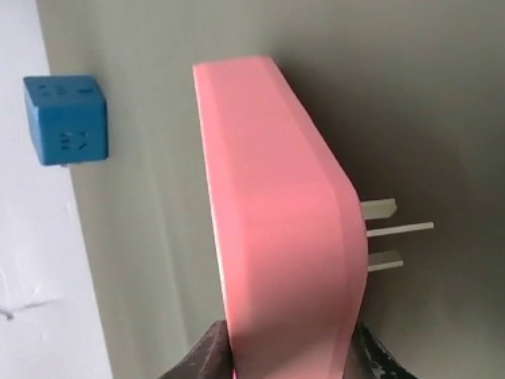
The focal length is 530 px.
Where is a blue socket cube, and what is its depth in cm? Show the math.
Location: (67, 109)
Endpoints: (64, 76), (69, 163)
Size in pixels = √((69 - 64)² + (163 - 76)²) = 87 px
Actual size ≈ 7.9 cm
Depth = focal length × actual size / size in pixels = 530 × 7.9 / 87 = 48.1 cm
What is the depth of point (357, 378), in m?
0.119
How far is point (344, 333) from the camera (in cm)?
12.5
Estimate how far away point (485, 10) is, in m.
0.124
